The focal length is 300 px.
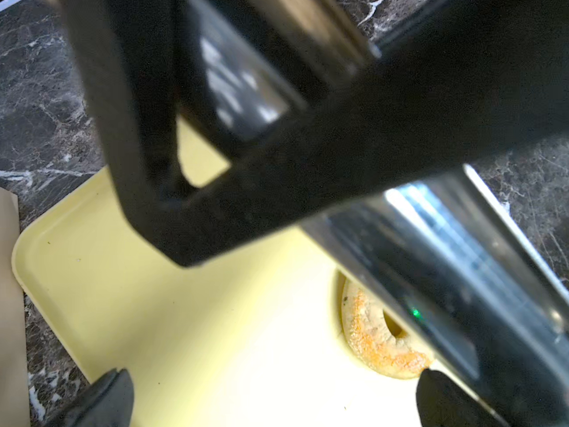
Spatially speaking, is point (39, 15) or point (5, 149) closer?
point (5, 149)

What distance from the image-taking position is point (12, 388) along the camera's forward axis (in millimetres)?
223

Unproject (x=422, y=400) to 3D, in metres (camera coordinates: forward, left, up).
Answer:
(0.096, -0.044, -0.056)

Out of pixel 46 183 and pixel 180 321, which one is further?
pixel 46 183

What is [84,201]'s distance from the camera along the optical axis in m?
0.282

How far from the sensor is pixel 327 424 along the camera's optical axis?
0.240m

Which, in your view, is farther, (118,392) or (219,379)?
(219,379)

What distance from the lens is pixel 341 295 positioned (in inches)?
10.84

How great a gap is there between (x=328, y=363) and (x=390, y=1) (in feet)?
1.462

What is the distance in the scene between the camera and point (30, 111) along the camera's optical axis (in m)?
0.319

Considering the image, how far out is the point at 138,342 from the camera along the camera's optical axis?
0.809ft

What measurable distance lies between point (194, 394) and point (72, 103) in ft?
1.037

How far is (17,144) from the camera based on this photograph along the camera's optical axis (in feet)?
1.002

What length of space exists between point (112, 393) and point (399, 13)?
50.0 cm

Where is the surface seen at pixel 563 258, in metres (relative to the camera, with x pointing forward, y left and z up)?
(0.316, -0.287, -0.044)

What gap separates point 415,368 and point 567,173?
0.970ft

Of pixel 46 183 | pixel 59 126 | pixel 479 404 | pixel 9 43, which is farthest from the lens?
pixel 9 43

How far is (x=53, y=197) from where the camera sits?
29.1 cm

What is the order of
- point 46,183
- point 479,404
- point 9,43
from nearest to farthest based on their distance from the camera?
1. point 479,404
2. point 46,183
3. point 9,43

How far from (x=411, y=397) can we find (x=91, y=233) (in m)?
0.316

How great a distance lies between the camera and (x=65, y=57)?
1.139 feet

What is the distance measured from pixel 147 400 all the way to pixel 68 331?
0.283ft

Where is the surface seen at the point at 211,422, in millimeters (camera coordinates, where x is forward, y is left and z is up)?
(232, 59, -156)
